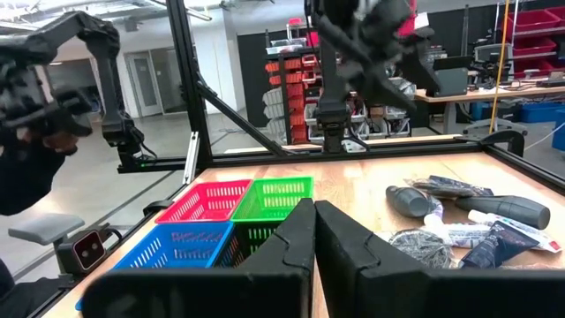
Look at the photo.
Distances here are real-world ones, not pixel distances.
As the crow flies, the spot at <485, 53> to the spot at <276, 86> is 2.0 meters.
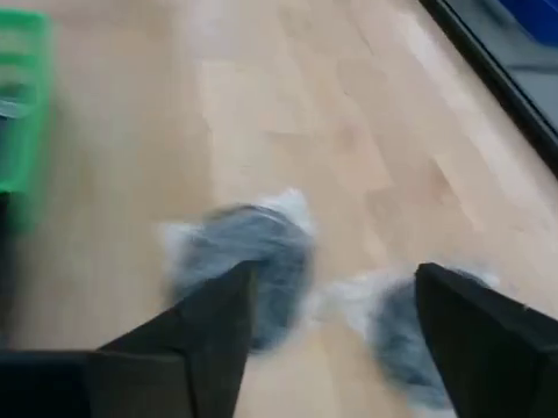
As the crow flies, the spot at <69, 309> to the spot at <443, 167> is 0.3 meters.
